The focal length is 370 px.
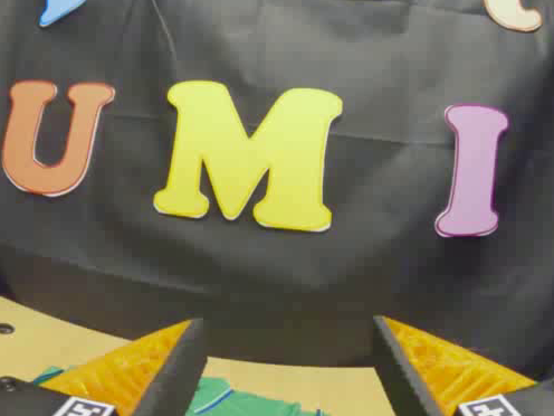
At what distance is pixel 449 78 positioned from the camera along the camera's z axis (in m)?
0.691

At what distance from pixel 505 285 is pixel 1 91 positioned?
135.9 centimetres

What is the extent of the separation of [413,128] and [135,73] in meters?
0.616

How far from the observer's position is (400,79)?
69.4 cm

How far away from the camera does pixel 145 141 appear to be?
0.693 m

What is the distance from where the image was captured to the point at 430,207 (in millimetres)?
674

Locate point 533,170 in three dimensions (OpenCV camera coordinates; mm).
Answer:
(589, -79, 665)

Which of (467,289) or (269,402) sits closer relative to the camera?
(269,402)

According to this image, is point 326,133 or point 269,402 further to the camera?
point 326,133

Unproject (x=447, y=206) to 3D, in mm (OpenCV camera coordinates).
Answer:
(346, 4, 673)

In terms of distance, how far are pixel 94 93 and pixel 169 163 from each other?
268 millimetres

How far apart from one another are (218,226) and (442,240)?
17.93 inches

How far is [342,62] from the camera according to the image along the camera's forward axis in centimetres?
69.9

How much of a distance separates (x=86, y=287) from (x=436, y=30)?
106.3 cm

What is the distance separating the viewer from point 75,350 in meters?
0.611

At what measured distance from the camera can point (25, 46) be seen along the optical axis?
0.684 meters

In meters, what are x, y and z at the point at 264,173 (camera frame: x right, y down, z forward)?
(-0.025, -0.074, 0.690)

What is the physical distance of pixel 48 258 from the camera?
696 mm

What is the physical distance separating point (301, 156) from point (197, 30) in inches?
15.68

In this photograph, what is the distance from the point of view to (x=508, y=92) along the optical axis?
2.208 ft
